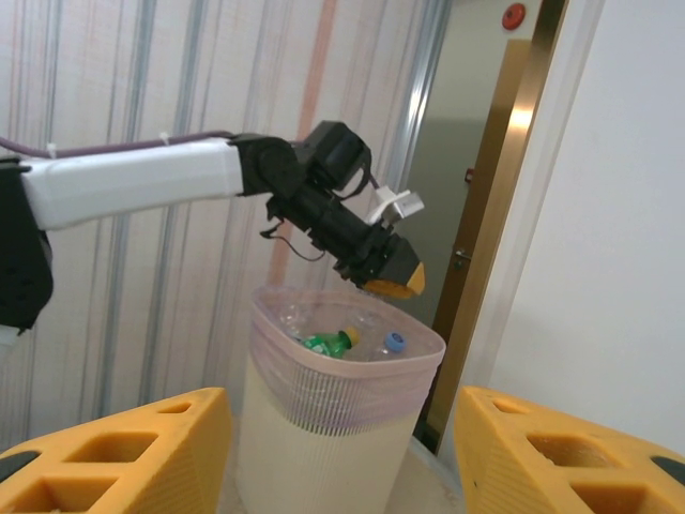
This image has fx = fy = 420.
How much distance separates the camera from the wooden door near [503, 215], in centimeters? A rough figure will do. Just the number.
82
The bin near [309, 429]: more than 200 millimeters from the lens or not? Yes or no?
Yes
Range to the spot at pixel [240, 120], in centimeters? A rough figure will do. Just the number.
75
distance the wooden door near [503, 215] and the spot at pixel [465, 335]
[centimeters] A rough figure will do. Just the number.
26
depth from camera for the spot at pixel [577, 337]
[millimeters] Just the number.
690
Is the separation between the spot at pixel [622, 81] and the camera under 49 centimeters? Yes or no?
No
